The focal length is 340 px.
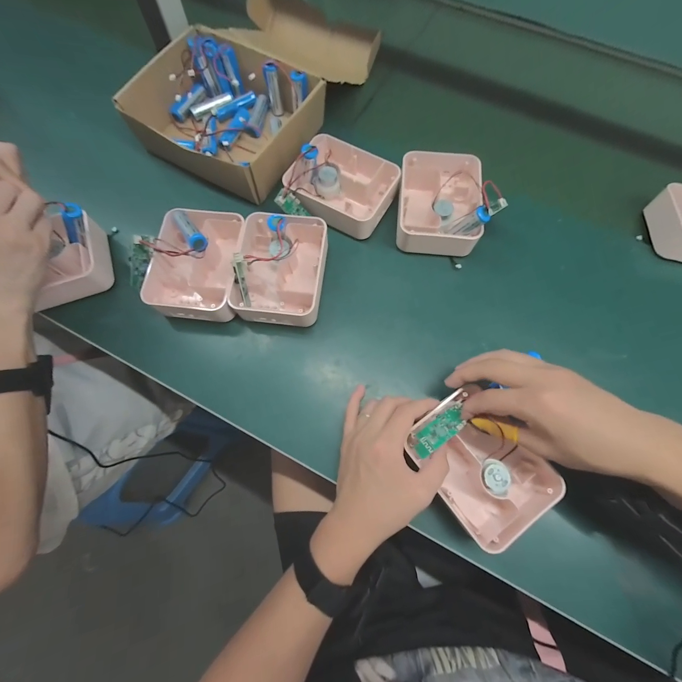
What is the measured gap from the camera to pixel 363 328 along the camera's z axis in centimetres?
44.0

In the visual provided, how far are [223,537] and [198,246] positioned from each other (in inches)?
30.04

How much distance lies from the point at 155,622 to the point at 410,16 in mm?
1528

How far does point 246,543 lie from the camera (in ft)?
2.801

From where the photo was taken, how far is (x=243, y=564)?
839 mm

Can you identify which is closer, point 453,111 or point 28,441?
point 28,441

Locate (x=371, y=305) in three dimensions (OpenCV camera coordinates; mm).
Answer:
(40, -46, 439)

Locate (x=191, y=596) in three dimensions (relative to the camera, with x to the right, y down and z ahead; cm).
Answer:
(-34.4, 59.0, 77.5)

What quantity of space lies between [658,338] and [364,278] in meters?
0.381

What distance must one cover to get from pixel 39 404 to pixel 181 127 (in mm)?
419

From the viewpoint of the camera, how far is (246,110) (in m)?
0.494

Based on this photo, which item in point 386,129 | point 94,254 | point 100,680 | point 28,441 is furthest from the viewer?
point 100,680

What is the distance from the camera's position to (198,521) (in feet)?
2.710

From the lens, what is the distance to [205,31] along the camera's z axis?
18.41 inches

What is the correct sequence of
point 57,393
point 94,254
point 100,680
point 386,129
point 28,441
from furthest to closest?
point 100,680, point 386,129, point 57,393, point 94,254, point 28,441

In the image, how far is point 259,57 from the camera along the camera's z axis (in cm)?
47.1

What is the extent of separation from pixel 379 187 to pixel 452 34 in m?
0.490

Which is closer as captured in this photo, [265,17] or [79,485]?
[79,485]

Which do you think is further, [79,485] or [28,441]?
[79,485]

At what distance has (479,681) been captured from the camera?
1.099 feet

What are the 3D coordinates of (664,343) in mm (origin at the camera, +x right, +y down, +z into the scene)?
(410, 3, 427)

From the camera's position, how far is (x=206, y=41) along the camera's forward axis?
0.458m

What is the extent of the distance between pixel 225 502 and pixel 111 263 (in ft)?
2.209
